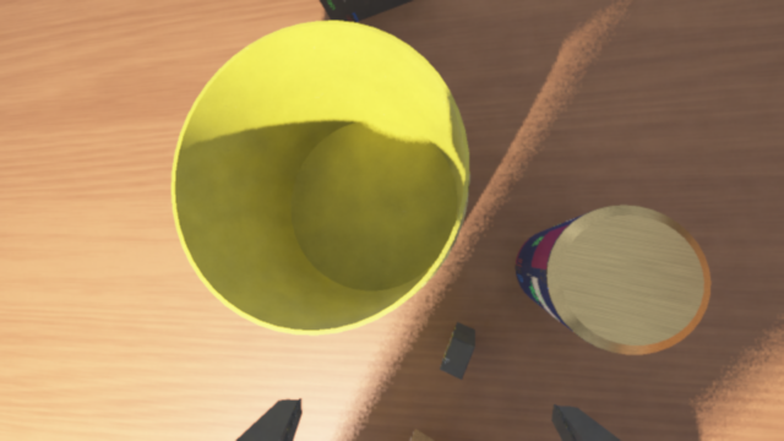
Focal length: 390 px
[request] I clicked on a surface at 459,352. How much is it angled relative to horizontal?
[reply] ~0°
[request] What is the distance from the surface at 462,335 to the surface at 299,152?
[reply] ~7 inches
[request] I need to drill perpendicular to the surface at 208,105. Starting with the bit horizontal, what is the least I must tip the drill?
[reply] ~1°
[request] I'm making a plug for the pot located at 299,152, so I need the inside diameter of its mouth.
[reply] ~6 inches
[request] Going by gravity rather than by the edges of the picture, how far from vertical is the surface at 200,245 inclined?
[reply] ~1°
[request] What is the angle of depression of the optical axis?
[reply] ~77°
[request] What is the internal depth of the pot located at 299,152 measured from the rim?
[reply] ~4 inches
